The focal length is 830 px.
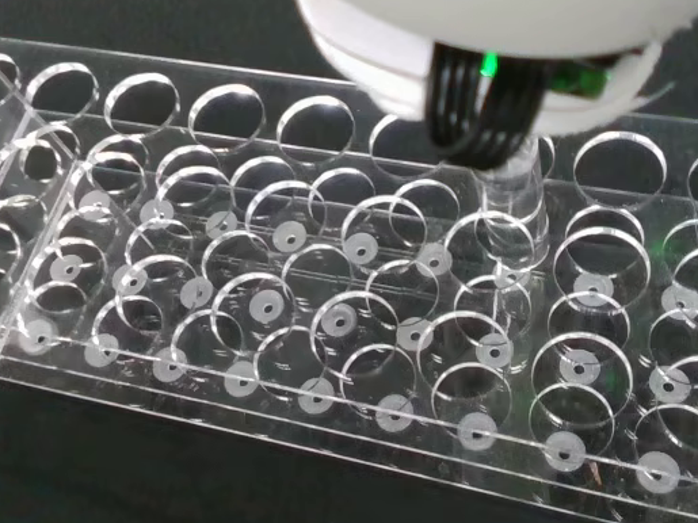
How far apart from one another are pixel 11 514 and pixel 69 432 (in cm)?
2.6

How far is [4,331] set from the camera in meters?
0.26

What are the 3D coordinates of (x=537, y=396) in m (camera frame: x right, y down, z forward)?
(0.051, 0.036, 0.222)

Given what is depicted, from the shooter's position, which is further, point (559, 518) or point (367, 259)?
point (367, 259)

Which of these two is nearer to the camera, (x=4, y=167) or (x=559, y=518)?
(x=559, y=518)

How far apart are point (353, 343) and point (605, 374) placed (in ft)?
0.23

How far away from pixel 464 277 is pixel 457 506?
6.4cm

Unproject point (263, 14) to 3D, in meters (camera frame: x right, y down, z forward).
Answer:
(-0.032, -0.093, 0.317)

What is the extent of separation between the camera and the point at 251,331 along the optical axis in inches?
9.70

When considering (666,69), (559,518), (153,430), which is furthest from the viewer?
(666,69)

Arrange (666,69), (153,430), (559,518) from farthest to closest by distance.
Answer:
(666,69) → (153,430) → (559,518)

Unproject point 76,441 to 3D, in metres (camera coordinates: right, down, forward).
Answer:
(-0.079, 0.052, 0.242)

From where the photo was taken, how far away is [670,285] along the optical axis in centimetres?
22.7

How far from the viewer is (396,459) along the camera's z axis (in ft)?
0.74

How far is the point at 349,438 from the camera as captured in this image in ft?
0.75

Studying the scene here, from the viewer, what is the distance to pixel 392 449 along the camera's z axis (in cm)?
22.6

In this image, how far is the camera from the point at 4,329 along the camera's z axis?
0.26m

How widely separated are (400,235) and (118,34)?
0.488 ft

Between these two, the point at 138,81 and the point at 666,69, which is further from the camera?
the point at 666,69

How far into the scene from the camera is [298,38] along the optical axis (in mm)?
308

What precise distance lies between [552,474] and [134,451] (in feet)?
0.38

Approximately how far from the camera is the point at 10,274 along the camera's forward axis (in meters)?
0.26

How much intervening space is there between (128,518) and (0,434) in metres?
0.05
